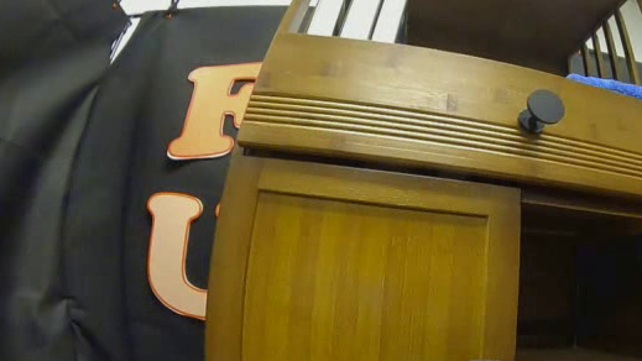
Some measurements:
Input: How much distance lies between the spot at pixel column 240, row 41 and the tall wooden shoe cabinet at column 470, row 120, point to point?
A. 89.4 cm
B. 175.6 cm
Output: A. 89.4 cm
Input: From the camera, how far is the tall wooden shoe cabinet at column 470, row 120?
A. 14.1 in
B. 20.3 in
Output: A. 14.1 in
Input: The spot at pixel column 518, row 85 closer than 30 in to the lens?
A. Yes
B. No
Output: A. Yes
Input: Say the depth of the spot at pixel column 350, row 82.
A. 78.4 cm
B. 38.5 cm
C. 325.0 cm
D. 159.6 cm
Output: B. 38.5 cm
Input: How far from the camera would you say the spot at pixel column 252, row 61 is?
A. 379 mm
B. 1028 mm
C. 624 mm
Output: B. 1028 mm
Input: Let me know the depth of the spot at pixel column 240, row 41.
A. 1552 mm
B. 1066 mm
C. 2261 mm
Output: B. 1066 mm
